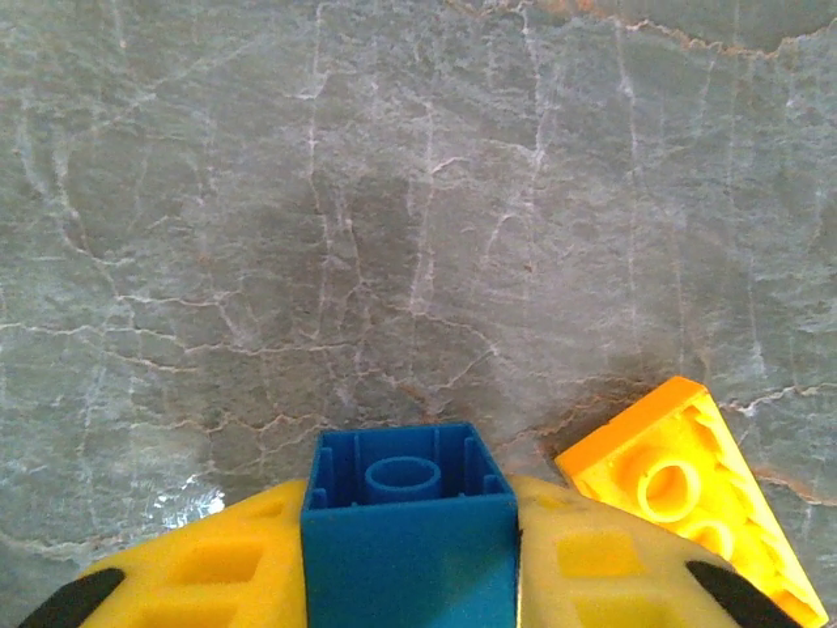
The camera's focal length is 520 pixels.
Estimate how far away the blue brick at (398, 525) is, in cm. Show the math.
Physical span ≈ 3.1 cm
Edge pixels: (302, 525), (515, 525)
Apparent span = 515 - 302 = 213 px
Depth = focal length * physical span / apparent span = 520 * 3.1 / 213 = 7.6 cm
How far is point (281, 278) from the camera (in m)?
0.098
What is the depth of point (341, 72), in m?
0.094
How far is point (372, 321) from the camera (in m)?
0.101
